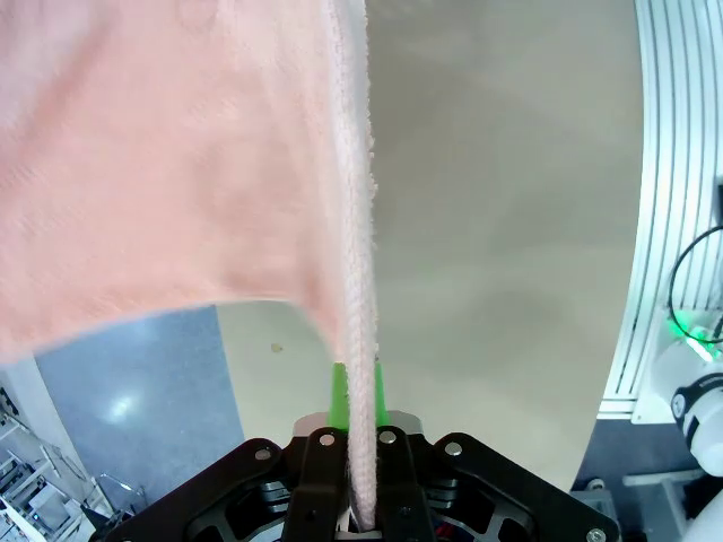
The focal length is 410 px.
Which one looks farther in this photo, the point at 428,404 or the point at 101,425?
the point at 101,425

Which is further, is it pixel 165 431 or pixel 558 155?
pixel 165 431

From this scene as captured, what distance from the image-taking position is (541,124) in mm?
421

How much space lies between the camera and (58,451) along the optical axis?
113.14 inches

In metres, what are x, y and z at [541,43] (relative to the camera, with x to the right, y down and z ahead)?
(0.209, -0.270, 0.387)

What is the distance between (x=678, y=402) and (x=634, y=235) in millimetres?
316

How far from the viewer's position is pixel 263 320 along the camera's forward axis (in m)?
0.61

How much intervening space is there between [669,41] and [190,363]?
218.7 centimetres

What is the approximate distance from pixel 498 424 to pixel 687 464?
1.92m

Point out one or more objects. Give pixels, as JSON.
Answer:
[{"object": "towel", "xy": [359, 374]}]

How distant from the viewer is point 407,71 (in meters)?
0.44

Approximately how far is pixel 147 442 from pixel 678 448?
313.8 centimetres

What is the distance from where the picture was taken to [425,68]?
0.43m

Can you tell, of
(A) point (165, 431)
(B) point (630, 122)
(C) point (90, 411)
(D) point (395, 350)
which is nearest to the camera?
(B) point (630, 122)

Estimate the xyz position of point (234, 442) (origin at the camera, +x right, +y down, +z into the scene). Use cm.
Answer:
(-69.8, 91.1, 207.0)

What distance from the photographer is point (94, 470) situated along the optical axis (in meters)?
2.77

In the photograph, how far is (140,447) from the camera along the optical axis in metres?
2.38

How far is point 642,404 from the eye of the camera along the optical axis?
626 mm
